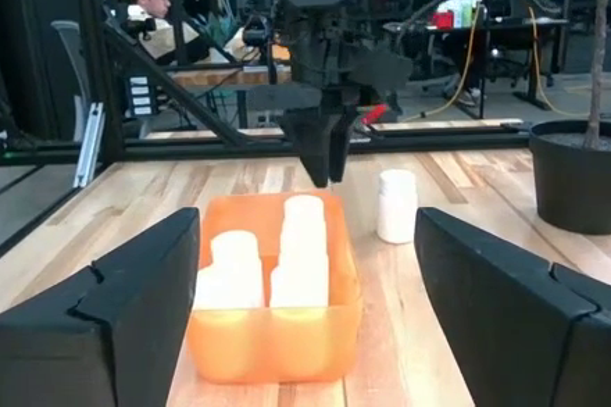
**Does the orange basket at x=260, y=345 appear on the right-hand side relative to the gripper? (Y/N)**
N

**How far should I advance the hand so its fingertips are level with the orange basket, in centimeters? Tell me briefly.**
12.7cm along the approach axis.

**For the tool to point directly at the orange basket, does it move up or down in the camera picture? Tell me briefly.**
Down, in the camera frame.

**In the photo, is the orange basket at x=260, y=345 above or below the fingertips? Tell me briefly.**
In the photo, the orange basket at x=260, y=345 is below the fingertips.

